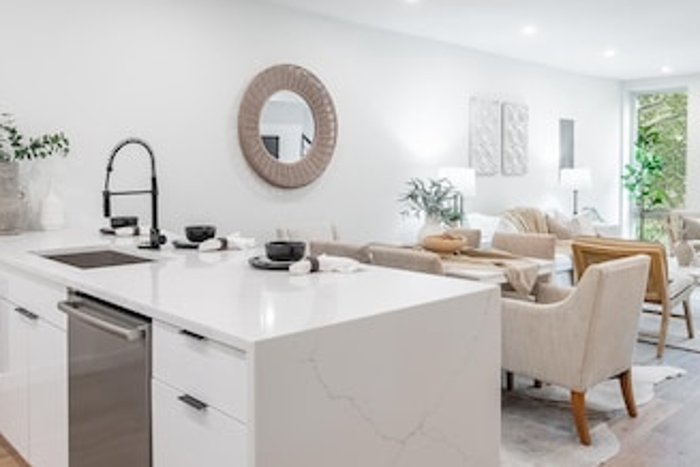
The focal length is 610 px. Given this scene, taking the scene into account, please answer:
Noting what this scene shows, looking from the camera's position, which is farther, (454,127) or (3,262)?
(454,127)

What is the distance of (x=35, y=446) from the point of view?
2.42 metres

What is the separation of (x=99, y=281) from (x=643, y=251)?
133 inches

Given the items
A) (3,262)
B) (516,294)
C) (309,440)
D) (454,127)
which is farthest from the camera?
(454,127)

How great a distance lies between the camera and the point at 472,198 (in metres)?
6.30

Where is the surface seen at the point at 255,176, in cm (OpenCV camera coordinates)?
(-75, -47, 485)

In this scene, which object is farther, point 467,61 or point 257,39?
point 467,61

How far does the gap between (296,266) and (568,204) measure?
23.2ft

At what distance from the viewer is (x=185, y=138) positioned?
14.4 ft

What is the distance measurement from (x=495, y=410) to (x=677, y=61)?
23.2ft

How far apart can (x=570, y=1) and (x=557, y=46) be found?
6.20ft

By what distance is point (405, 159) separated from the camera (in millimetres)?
6043

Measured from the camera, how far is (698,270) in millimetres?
5398

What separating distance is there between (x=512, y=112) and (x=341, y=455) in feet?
20.9

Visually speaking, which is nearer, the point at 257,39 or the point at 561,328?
the point at 561,328

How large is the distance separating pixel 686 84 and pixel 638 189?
163cm

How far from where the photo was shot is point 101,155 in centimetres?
396

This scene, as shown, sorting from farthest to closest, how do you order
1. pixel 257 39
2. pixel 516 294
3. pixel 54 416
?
pixel 257 39, pixel 516 294, pixel 54 416

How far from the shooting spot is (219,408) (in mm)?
1457

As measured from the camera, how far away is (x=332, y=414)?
4.99 feet

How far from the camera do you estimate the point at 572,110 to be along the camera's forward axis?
8.36 m

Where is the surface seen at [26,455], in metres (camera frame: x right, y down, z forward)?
(-1.28, 0.86, 2.51)

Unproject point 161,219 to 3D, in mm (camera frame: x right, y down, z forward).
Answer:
(-1331, -112, 4314)
